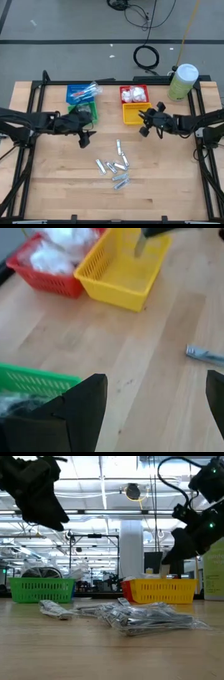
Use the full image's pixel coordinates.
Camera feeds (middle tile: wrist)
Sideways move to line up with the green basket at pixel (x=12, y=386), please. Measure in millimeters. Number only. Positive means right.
-159
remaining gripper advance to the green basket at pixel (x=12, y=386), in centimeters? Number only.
10.8
